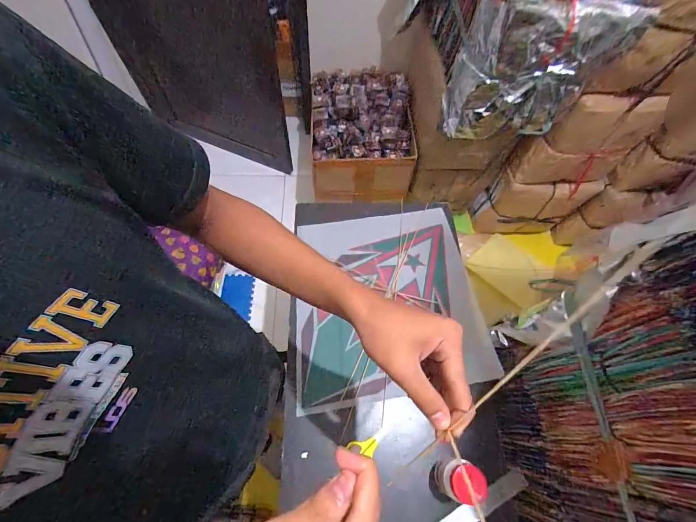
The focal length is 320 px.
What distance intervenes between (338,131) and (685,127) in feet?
4.171

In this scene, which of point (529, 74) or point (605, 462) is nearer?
point (605, 462)

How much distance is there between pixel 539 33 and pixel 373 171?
72.7 centimetres

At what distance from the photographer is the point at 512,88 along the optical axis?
0.892 m

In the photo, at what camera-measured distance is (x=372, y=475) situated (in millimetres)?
204

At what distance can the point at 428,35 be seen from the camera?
3.849ft

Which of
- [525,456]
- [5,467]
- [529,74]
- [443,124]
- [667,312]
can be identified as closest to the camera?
[5,467]

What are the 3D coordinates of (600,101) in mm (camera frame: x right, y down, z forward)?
(805, -509, 1019)

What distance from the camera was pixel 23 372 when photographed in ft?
0.540

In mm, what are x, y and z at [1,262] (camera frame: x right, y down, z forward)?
(-330, 2, 305)

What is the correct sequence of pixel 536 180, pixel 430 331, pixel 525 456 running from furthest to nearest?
1. pixel 536 180
2. pixel 525 456
3. pixel 430 331

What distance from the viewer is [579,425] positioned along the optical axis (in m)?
0.544

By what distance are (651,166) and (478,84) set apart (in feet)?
3.007

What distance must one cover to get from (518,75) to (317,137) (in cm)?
74.5

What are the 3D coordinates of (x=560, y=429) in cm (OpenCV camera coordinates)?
(38.7, 30.7, 58.2)

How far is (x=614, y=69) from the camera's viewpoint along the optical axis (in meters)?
0.921

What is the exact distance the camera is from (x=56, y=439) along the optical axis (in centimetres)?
18.6

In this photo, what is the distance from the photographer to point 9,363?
159 millimetres

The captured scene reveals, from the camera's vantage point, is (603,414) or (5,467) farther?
(603,414)

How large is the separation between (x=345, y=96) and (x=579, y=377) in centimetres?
131.6

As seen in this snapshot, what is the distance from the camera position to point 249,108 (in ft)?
5.422

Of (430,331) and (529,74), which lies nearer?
(430,331)

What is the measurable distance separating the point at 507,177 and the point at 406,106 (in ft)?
1.759
